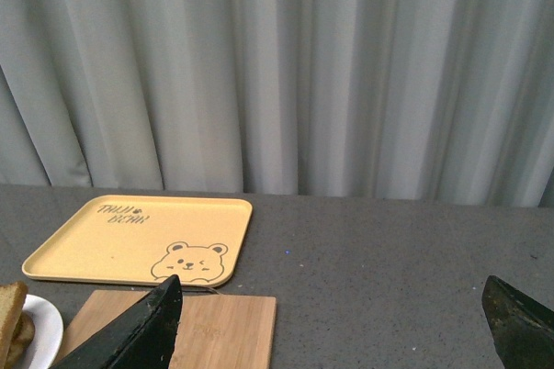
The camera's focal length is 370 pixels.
How far do I need to slide sideways to line up with the plate at pixel (39, 354)? Round it. Don't use digits.
Answer:
left twenty-eight centimetres
fingertips to the plate at pixel (39, 354), forward component along the tool axis only? Round it. Don't use digits.
Answer:
eighteen centimetres
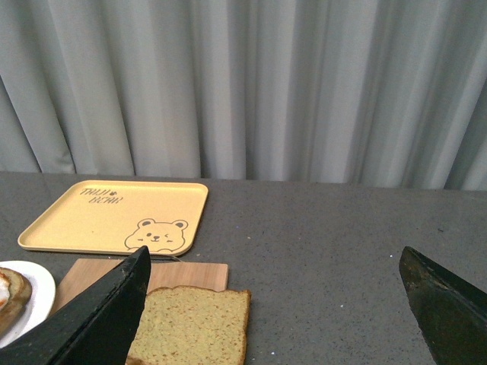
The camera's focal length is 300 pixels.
How far do I need to slide sideways to line up with the plate at pixel (38, 308)? Round it. Don't use digits.
Answer:
left twenty-eight centimetres
fingertips to the plate at pixel (38, 308), forward component along the tool axis only? Round it. Don't use digits.
Answer:
eighteen centimetres
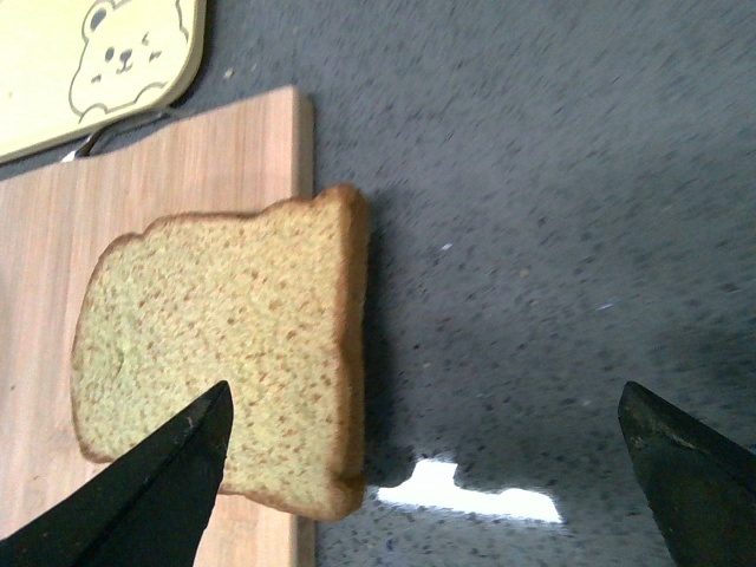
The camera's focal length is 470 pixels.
How far do I need to slide sideways to line up with the yellow tray at pixel (85, 64)? Round it. Don't use digits.
Answer:
left twenty centimetres
fingertips to the yellow tray at pixel (85, 64), forward component along the tool axis only? Round it. Don't use digits.
Answer:
twenty-six centimetres
